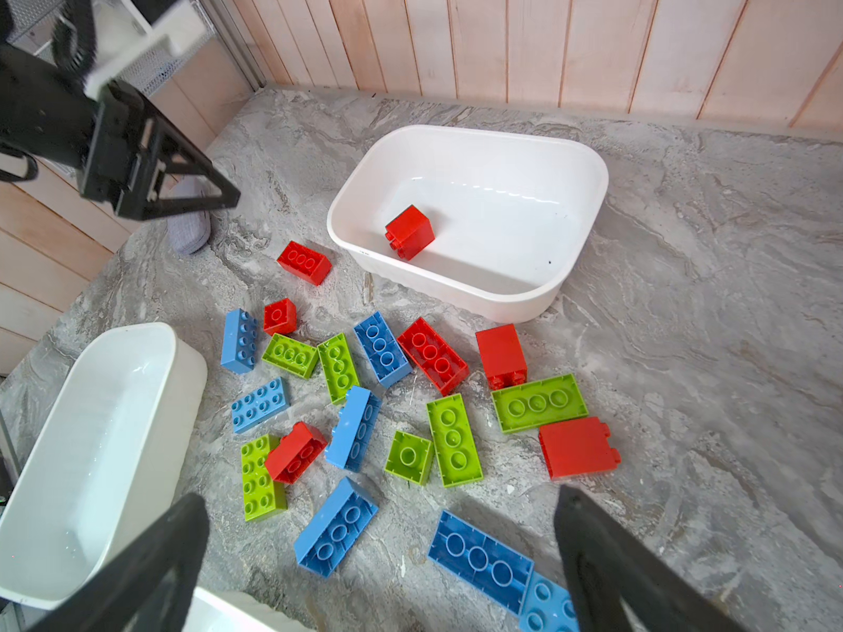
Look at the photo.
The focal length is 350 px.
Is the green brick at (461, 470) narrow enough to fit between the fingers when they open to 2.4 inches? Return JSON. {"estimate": true}
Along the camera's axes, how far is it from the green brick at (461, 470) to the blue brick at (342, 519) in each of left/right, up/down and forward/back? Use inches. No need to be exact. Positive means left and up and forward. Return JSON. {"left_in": 4, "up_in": -1, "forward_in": 0}
